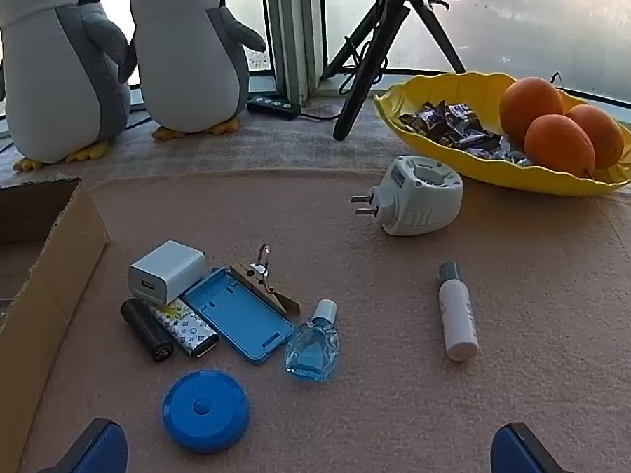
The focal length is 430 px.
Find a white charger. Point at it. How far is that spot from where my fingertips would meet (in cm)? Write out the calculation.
Where the fingertips would meet: pixel (311, 417), depth ≈ 12.9 cm
White charger: pixel (165, 270), depth ≈ 27.4 cm
Forward = object depth - fingertip depth = 27.4 - 12.9 = 14.5 cm
Right of the fingertips ≈ -9.5 cm
Down from the fingertips ≈ -5.5 cm
Distance = √(forward² + right² + down²) = √(14.5² + (-9.5)² + (-5.5)²) = 18.2 cm
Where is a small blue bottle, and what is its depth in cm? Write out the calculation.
Pixel: (313, 347)
Edge pixels: (296, 331), (338, 349)
Apparent size = √((338 - 296)² + (349 - 331)²) = 46 px
Real size ≈ 2.8 cm
Depth = focal length × real size / apparent size = 430 × 2.8 / 46 = 26.2 cm
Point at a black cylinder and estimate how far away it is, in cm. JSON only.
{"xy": [146, 331], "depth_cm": 26.6}
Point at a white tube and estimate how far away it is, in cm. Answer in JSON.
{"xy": [458, 313], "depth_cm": 25.5}
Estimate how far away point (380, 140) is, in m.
0.428
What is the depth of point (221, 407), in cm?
22.9
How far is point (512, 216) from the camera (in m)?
0.338
